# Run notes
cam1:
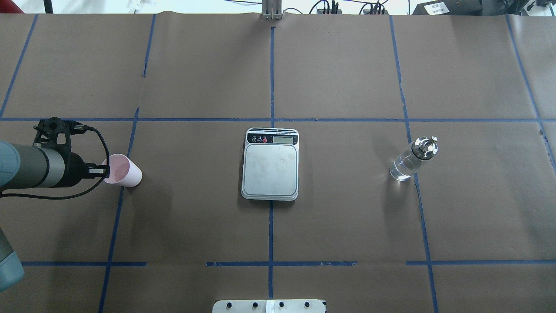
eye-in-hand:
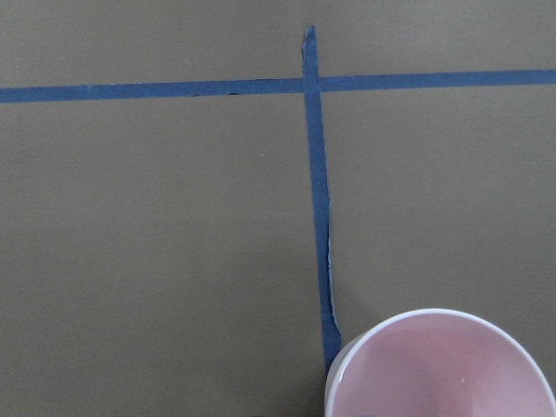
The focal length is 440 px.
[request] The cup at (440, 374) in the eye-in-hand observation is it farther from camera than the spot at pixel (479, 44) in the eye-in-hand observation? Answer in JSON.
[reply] {"value": false}
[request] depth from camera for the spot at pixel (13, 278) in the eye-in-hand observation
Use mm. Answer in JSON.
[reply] {"value_mm": 237}
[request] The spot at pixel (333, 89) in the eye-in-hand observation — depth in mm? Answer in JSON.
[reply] {"value_mm": 267}
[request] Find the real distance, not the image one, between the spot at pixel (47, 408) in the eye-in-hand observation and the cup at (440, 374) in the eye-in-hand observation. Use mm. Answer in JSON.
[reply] {"value_mm": 199}
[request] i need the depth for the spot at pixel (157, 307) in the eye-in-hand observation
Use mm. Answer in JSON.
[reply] {"value_mm": 234}
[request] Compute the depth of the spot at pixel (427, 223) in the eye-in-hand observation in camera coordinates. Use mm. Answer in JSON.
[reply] {"value_mm": 247}
